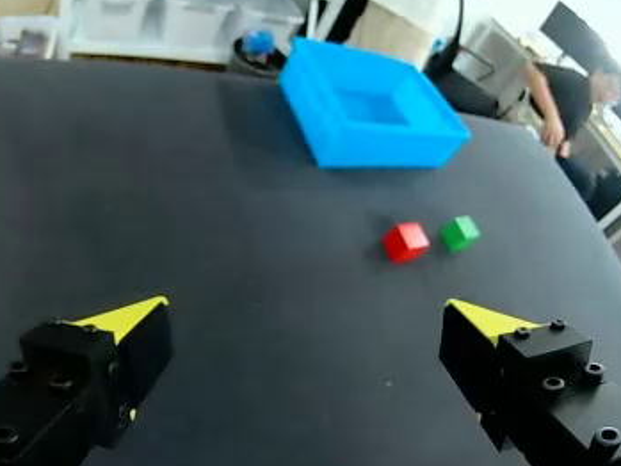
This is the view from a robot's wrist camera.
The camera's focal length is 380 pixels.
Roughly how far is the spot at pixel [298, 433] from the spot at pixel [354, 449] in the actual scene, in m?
0.049 m

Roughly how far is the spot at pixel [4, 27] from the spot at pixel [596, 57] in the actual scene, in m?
3.687 m

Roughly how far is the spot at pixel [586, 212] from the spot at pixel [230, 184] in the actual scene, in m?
0.837 m

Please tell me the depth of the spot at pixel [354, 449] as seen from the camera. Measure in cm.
26.0 cm

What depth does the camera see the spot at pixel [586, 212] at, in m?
0.734 m

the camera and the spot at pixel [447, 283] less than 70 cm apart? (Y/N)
Y

